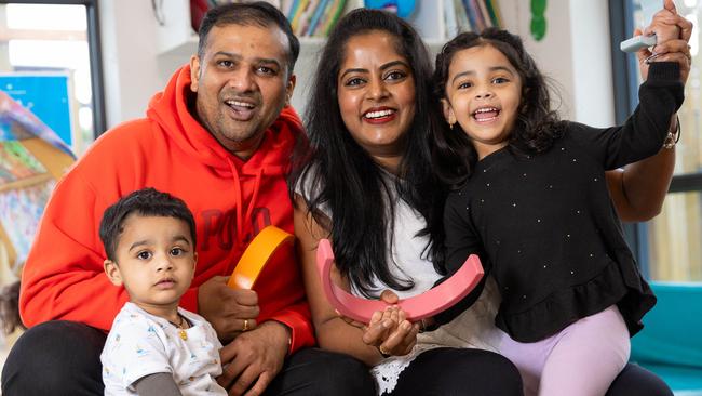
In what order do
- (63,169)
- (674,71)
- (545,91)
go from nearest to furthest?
(674,71), (545,91), (63,169)

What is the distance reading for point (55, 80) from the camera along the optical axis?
3242mm

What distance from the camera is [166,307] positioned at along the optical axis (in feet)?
5.42

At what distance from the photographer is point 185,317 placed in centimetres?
170

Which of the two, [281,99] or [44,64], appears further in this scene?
[44,64]

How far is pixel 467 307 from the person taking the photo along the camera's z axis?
182 centimetres

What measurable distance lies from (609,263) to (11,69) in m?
2.33

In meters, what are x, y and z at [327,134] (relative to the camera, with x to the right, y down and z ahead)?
(-0.06, -0.15, 2.10)

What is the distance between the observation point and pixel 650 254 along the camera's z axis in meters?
3.64

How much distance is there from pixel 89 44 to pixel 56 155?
44cm

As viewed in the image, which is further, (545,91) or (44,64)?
(44,64)

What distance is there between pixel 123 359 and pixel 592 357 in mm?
853

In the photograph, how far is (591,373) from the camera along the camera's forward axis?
1.63 metres

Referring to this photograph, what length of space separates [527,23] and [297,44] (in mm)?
1799

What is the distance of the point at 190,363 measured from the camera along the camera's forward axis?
1601 mm

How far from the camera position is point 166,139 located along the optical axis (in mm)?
2004

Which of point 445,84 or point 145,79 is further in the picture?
point 145,79

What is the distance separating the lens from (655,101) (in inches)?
63.6

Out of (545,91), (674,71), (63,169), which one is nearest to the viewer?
(674,71)

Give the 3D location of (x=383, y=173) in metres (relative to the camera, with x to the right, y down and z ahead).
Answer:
(0.08, -0.06, 2.12)

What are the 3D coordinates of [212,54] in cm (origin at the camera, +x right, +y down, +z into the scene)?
(-32, -33, 201)

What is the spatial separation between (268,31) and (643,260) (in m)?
2.23

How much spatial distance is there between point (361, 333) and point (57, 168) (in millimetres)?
1697
